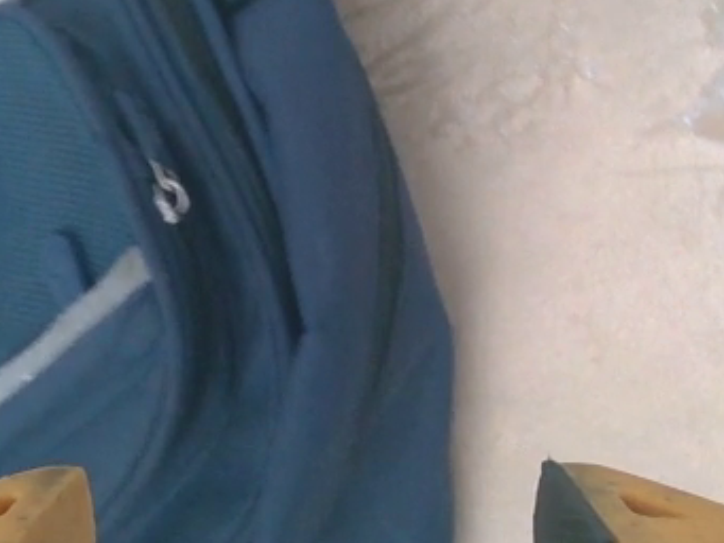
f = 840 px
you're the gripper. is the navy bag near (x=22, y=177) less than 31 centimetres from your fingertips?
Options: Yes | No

Yes

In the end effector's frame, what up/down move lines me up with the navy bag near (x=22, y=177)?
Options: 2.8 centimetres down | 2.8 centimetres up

2.8 centimetres down

